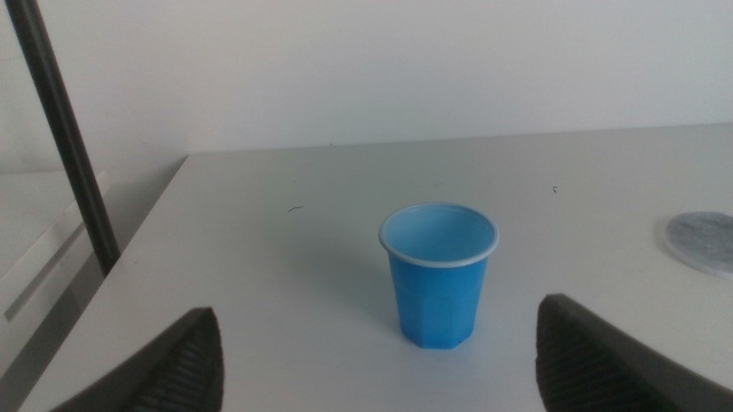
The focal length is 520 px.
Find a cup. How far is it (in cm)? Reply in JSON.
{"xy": [439, 280], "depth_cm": 30.1}
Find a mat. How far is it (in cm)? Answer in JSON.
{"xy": [700, 243], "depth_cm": 42.1}
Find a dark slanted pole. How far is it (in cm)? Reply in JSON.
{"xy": [63, 136], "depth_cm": 40.7}
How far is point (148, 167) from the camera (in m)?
0.662
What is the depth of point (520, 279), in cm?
40.2
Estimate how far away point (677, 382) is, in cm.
7.9
